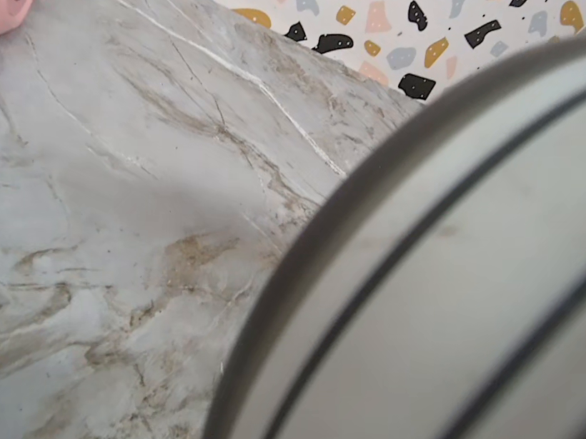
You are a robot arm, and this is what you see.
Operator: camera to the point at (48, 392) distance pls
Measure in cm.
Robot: 19.0 centimetres
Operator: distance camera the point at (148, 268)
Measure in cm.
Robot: 25.7 centimetres
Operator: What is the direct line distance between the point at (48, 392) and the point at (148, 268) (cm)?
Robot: 8.2 centimetres
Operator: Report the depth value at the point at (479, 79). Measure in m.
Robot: 0.079 metres
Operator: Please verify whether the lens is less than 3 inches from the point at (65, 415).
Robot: no
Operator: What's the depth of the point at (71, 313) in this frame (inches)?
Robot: 8.5 inches
